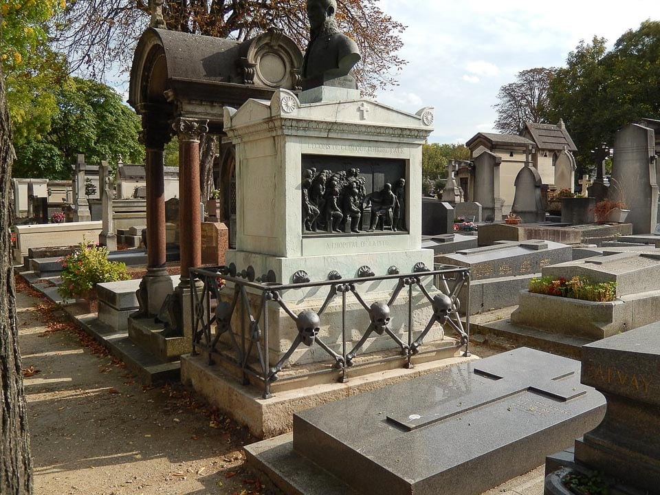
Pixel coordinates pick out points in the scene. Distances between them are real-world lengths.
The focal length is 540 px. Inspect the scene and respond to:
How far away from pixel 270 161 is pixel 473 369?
8.93 feet

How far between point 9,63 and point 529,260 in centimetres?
1385

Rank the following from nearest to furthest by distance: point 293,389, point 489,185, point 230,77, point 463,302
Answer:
point 293,389, point 230,77, point 463,302, point 489,185

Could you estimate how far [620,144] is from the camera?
1880cm

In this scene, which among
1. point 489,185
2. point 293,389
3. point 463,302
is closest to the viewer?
point 293,389

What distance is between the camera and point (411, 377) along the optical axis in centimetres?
522

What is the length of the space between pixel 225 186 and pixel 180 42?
7890 millimetres

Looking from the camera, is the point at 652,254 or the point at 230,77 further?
the point at 652,254

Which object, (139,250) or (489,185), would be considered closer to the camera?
(139,250)

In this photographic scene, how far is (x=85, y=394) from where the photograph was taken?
6043 mm

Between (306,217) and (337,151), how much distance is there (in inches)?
28.7

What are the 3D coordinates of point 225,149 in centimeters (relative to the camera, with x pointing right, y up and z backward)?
(-283, 266, -1469)

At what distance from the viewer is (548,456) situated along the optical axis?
3.07 meters

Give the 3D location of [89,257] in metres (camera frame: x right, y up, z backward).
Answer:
(-4.44, -0.18, -10.00)

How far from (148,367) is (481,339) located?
4.46 meters

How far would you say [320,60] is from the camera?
570 cm

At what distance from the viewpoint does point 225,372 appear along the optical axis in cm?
525

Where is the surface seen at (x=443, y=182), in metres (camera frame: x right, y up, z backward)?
(9.92, 5.70, -47.50)

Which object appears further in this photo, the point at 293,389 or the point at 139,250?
the point at 139,250

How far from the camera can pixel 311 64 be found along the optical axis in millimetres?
5832

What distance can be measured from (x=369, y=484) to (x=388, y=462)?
0.19m

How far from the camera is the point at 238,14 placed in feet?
54.2

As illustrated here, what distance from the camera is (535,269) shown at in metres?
9.94
